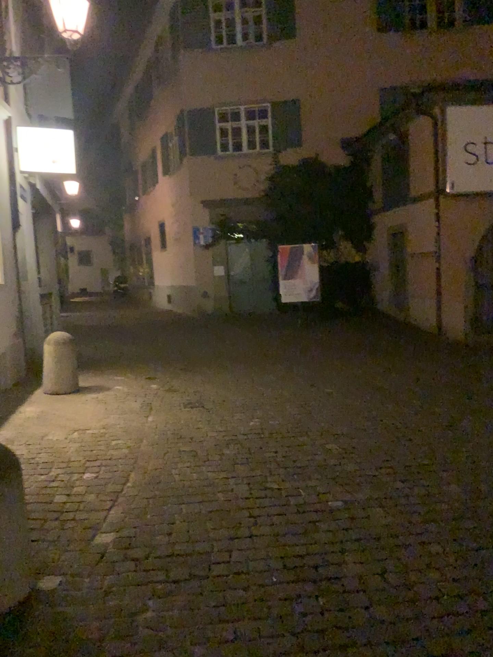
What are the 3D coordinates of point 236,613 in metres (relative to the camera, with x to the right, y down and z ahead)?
(-0.04, 1.21, 2.27)

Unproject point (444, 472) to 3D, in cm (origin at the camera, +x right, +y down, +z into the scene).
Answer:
(138, 105, 380)

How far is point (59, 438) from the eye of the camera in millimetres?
4516

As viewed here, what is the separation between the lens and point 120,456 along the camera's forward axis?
13.4 ft

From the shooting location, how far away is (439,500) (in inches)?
133

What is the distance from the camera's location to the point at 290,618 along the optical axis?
88.2 inches

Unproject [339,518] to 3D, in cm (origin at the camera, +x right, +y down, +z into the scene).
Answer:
(53, 113, 312)

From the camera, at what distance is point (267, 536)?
292 cm

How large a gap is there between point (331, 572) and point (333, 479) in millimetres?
1130

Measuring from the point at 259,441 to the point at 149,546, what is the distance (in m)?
1.74

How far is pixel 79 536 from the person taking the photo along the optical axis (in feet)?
9.57

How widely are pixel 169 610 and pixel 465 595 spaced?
51.1 inches

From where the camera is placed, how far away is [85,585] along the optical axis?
2479 mm

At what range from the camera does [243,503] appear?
333 centimetres

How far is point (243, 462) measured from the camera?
4.00m
